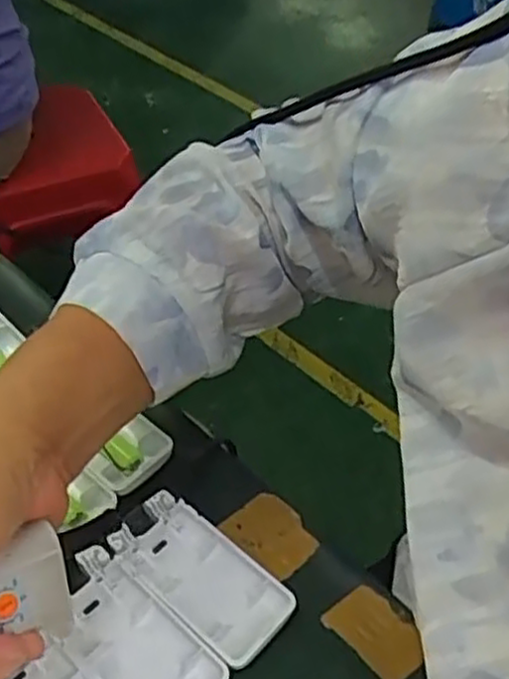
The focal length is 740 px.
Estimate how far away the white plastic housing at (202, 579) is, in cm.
36.9
